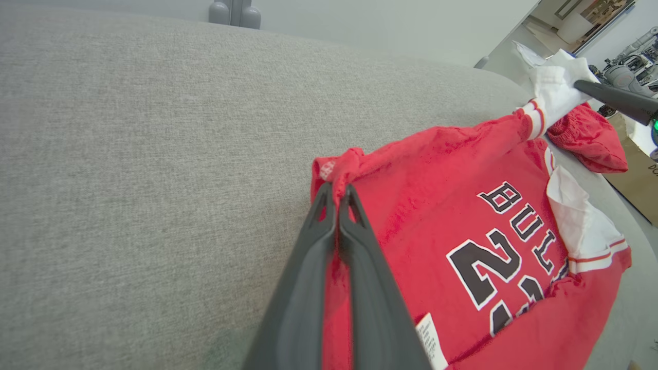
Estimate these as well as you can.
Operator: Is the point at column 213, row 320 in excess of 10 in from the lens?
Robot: No
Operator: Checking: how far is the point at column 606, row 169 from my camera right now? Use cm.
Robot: 41.0 cm
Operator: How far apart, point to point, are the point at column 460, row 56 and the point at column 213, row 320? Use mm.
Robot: 1133 mm
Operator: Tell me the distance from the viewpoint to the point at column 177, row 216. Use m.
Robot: 0.137 m
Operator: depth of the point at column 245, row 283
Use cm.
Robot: 13.2 cm
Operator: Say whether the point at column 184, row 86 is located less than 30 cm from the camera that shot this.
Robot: Yes
